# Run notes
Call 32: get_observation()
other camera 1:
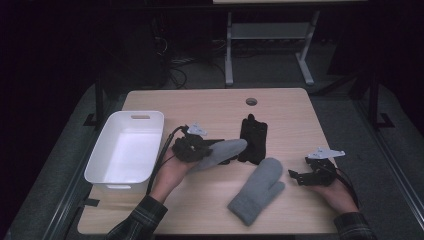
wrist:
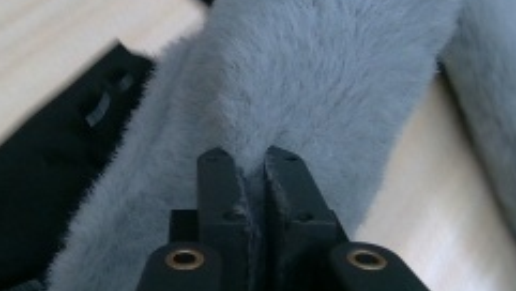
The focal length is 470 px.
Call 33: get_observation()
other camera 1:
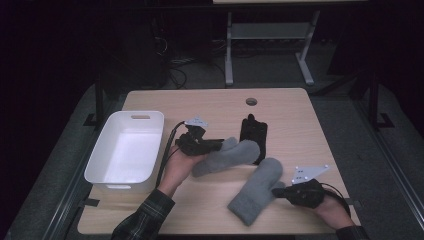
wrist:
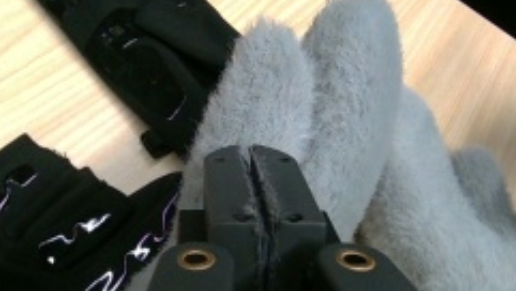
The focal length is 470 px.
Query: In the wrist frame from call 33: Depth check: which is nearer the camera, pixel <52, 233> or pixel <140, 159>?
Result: pixel <52, 233>
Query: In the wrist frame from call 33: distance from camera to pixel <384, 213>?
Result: 22.9 centimeters
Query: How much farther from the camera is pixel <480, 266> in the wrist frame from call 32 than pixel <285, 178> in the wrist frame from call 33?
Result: 11.7 centimeters
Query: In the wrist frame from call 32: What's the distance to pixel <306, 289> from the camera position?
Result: 8.0 centimeters
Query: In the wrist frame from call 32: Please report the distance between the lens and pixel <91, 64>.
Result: 20.3 centimeters
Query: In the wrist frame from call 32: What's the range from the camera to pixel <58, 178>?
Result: 17.5 centimeters
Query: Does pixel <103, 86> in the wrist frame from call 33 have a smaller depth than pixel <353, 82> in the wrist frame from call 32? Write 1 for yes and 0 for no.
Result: 0
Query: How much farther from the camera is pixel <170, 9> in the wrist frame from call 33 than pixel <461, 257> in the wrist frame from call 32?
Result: 6.2 centimeters
